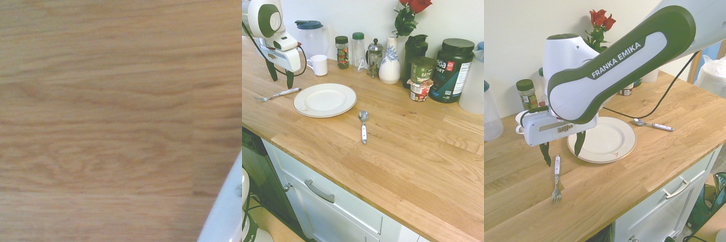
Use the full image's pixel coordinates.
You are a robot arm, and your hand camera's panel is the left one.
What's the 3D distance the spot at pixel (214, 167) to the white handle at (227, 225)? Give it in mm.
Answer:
27 mm
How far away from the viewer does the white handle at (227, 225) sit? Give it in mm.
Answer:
187 mm
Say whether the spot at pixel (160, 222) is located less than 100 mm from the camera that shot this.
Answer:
nope
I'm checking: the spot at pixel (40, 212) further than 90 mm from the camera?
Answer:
yep
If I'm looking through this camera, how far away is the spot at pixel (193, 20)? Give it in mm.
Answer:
211 mm
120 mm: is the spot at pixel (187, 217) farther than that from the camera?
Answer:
yep
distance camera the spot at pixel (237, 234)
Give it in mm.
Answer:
186 mm
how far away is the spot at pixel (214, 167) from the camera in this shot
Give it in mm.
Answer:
203 mm
